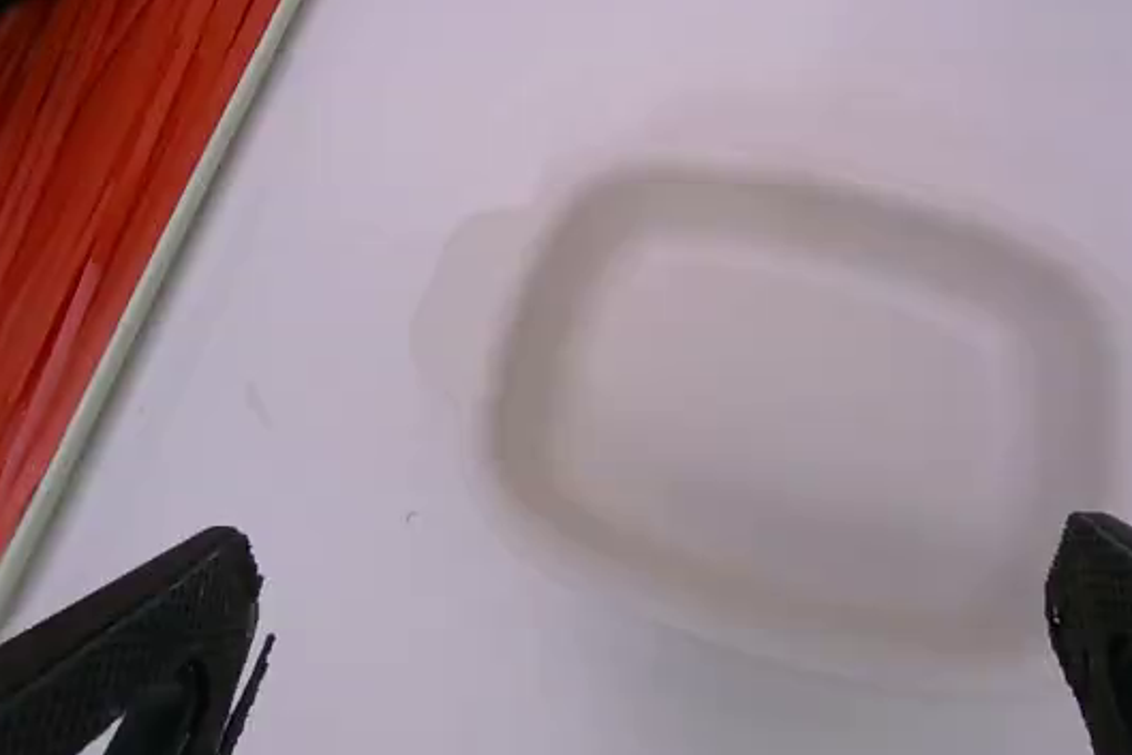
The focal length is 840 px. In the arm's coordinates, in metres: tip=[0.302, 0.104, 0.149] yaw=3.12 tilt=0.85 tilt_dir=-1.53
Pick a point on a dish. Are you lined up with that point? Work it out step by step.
Dish: at (799, 403)
Spot straight below the gripper: (699, 592)
Offset right in the image ~ 0.035 m
Offset up in the image ~ 0.060 m
Image right, in the arm's axes = (cos(yaw), sin(yaw)) = (cos(3.12), sin(3.12)) = (-1.000, 0.022)
Image up, in the arm's axes = (-sin(yaw), cos(yaw)) = (-0.022, -1.000)
Move = offset right * image right + offset up * image up = 0.035 * (-1.000, 0.022) + 0.060 * (-0.022, -1.000) = (-0.036, -0.059) m
New position = tip + move = (0.302, 0.104) + (-0.036, -0.059) = (0.266, 0.045) m
Distance to move = sqrt((-0.036)**2 + (-0.059)**2) = 0.069 m
Lined up (within 0.02 m)? 0.069 >= 0.02, so no
